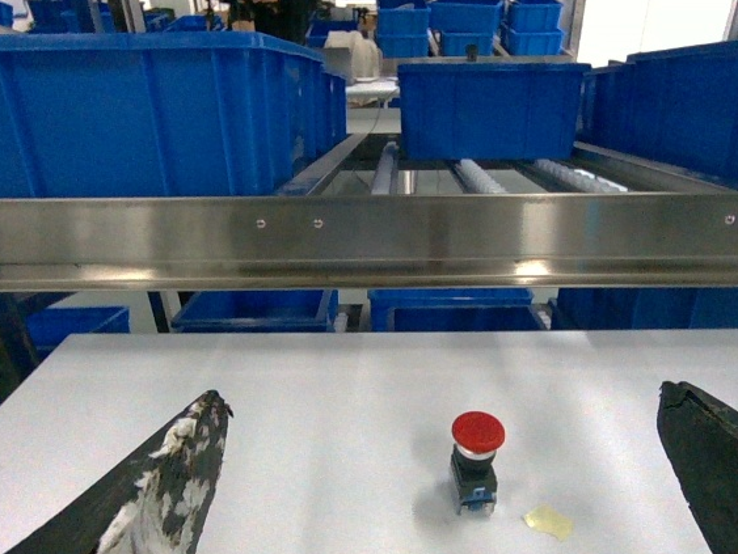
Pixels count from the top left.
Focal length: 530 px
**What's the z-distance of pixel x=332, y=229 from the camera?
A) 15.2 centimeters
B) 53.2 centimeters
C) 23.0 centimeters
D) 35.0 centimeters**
B) 53.2 centimeters

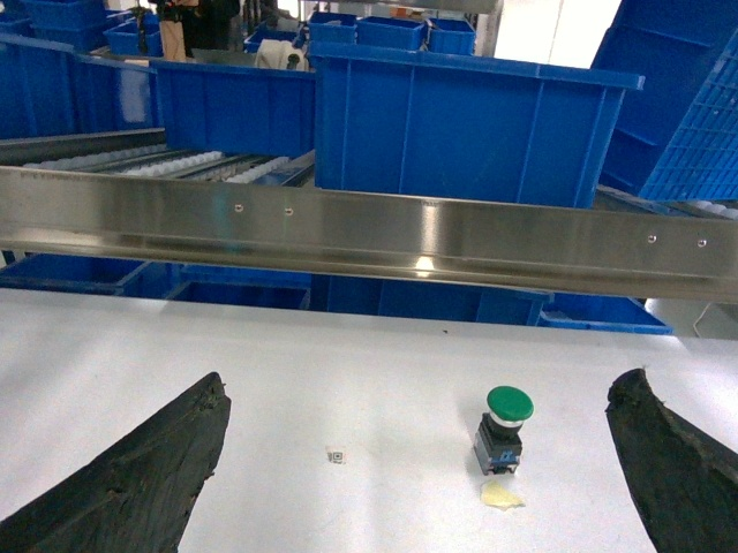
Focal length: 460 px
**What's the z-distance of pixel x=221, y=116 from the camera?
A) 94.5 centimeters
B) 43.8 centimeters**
A) 94.5 centimeters

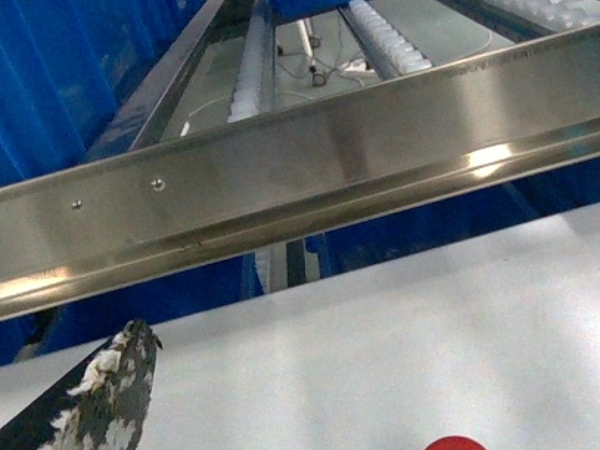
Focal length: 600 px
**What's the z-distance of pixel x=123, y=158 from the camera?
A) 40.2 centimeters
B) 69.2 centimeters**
A) 40.2 centimeters

